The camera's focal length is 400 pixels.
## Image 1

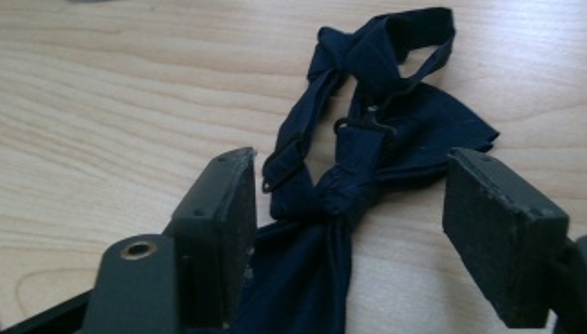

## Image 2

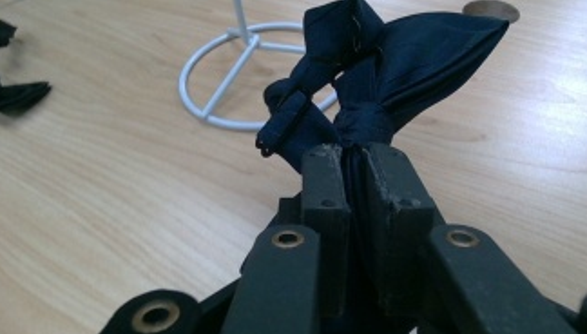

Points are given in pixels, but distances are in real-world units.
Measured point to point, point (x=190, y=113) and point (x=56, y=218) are 108 mm apart.
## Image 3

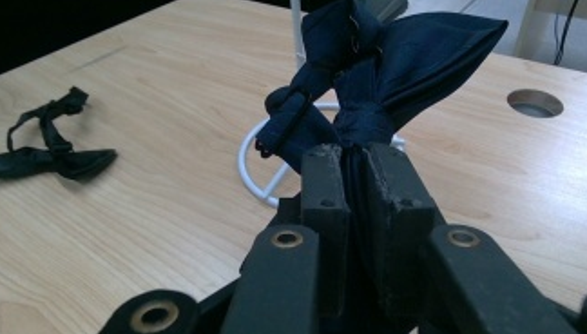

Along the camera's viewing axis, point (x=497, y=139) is 325 mm out.
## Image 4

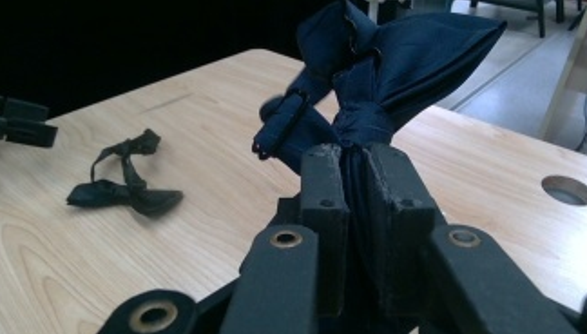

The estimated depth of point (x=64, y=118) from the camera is 530 mm.
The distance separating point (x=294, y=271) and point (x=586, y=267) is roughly 345 mm.
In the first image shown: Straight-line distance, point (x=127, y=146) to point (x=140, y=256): 115 mm.
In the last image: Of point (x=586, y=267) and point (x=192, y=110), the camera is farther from point (x=192, y=110).
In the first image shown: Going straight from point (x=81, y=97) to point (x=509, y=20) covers 203 mm.
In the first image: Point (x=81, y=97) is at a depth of 197 mm.
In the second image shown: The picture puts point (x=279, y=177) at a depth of 245 mm.
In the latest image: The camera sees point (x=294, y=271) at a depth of 63 mm.
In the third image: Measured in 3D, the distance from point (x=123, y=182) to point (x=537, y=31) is 1625 mm.
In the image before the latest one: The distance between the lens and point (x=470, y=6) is 2114 mm.
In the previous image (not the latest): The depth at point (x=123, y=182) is 328 mm.
